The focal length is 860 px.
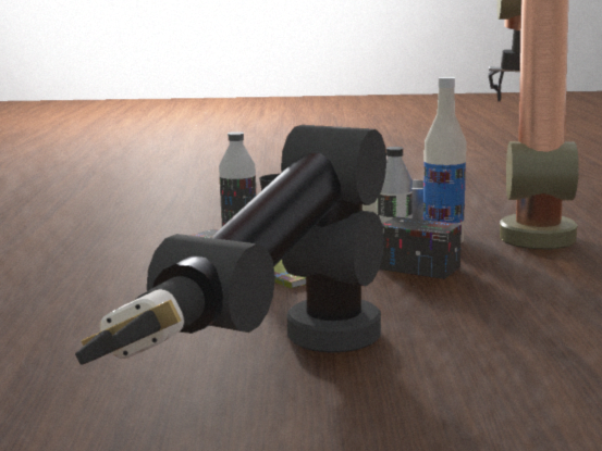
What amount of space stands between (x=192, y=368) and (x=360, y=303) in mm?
237

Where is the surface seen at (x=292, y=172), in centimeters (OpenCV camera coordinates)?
(-1.0, -6.5, 104.4)

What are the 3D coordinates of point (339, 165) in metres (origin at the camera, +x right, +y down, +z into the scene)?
(0.047, -0.073, 1.056)

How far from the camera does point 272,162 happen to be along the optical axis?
2.399m

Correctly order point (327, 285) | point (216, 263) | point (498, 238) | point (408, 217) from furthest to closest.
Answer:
point (498, 238)
point (408, 217)
point (327, 285)
point (216, 263)

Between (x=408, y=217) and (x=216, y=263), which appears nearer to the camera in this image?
(x=216, y=263)

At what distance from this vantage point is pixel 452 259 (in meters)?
1.398

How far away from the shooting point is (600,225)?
1.679 metres

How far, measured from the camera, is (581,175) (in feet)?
7.043

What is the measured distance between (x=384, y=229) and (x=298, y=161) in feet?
1.276

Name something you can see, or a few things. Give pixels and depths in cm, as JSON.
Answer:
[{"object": "bottle", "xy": [445, 162], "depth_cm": 153.0}, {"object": "box", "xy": [421, 247], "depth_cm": 138.8}]

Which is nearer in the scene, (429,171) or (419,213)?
(429,171)

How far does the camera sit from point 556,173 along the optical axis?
4.937ft

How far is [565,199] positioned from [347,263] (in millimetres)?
640

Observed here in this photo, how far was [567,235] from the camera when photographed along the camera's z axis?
5.017 ft

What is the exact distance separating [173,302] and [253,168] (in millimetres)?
828

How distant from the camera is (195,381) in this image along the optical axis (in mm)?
1033

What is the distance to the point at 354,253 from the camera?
3.496ft
